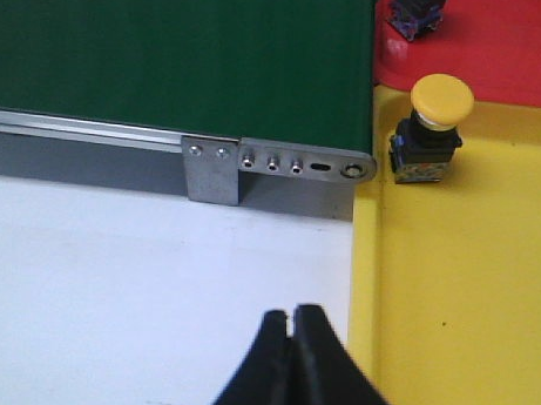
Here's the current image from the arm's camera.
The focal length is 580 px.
> Not the length, the width: how wide is the yellow button? [cm]
3.7 centimeters
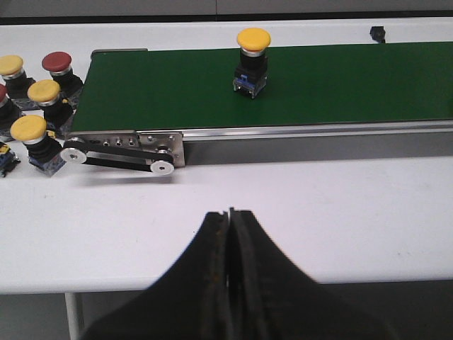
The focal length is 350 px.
> Not the length, the width: how wide is the red button near (55, 61)? [cm]
3.7 centimeters
